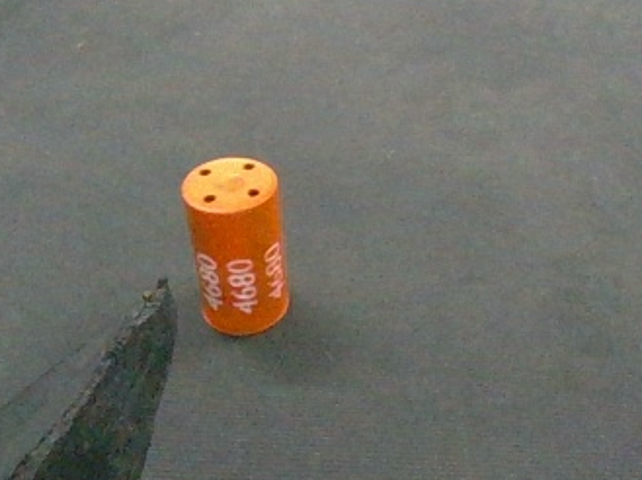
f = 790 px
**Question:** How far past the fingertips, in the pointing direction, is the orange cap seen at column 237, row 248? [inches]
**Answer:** 8.5 in

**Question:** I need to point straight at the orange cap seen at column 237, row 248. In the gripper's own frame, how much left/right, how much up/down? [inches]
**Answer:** 3.4 in left, 6.1 in down

